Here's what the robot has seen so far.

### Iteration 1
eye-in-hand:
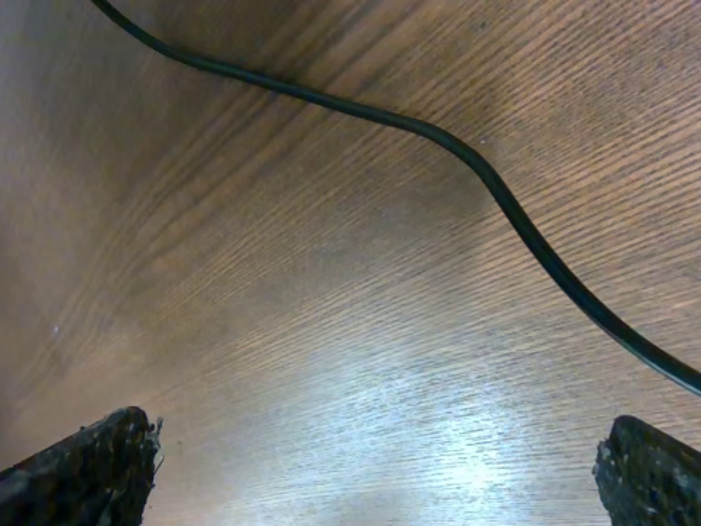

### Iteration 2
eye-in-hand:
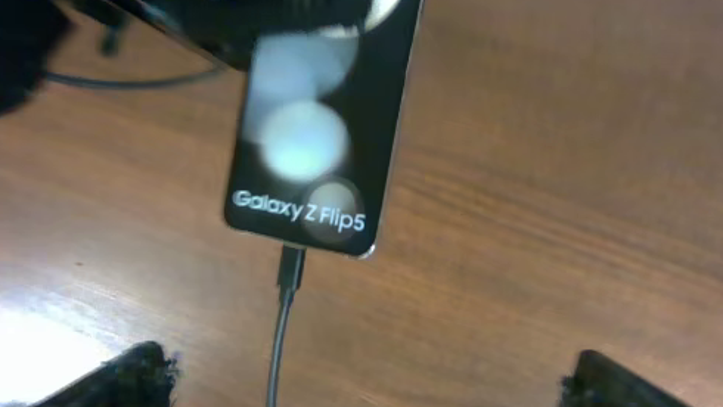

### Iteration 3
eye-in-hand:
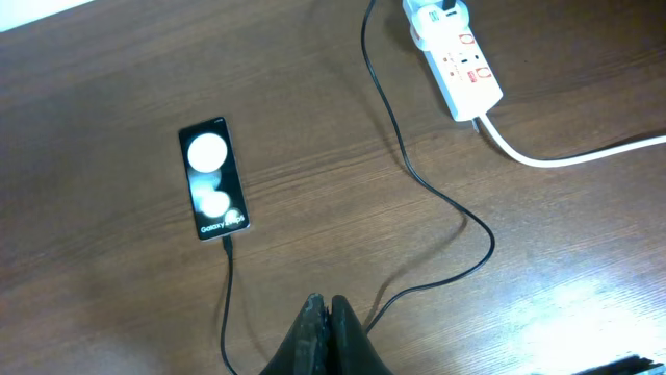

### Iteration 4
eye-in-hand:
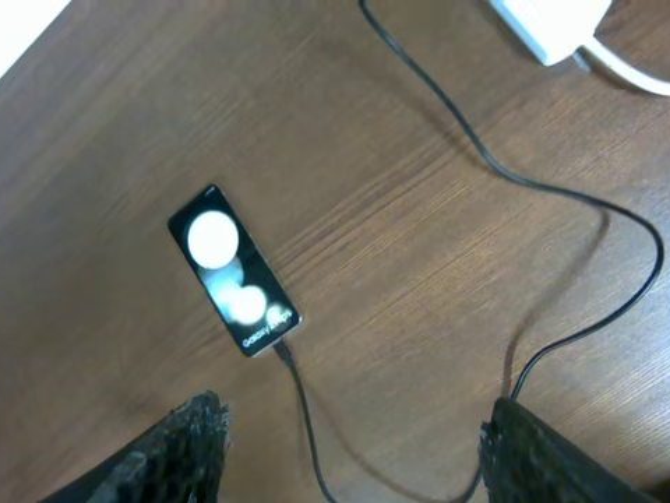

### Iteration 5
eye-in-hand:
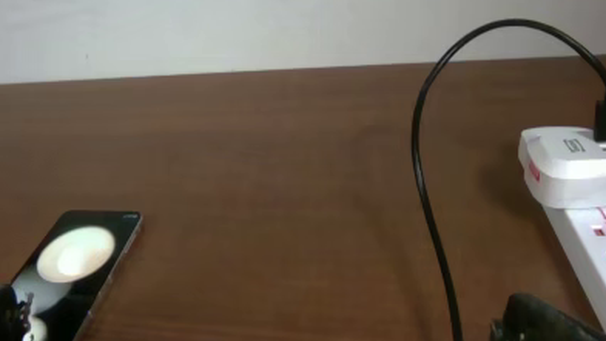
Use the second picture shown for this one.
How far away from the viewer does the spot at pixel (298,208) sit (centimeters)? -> 20.2cm
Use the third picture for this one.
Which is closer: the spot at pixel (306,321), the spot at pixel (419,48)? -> The spot at pixel (306,321)
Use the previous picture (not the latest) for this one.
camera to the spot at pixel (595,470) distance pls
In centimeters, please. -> 6.1cm
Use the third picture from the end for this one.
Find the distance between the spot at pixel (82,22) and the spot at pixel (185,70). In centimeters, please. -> 21.6cm
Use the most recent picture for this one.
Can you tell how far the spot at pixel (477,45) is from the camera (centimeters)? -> 59.9cm
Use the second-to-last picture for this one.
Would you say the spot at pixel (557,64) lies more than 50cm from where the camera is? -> Nope
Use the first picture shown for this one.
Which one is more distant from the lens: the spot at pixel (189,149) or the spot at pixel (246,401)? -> The spot at pixel (246,401)
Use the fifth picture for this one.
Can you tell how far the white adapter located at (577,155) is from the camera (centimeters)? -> 32.8cm
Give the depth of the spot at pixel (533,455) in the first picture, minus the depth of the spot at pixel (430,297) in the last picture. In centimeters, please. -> -12.3cm
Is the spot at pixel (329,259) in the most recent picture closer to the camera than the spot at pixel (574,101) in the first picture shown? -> Nope
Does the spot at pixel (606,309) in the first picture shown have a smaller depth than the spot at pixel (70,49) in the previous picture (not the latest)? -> Yep
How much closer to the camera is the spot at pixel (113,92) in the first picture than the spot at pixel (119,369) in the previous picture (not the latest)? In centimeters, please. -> 25.1cm
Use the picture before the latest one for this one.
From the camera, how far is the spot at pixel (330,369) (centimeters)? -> 42.1cm
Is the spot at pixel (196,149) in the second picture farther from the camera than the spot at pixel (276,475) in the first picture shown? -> Yep
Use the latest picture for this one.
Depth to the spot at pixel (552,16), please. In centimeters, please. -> 57.3cm
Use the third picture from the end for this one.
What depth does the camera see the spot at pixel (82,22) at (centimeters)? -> 55.5cm
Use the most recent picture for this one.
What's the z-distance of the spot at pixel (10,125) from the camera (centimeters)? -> 55.9cm
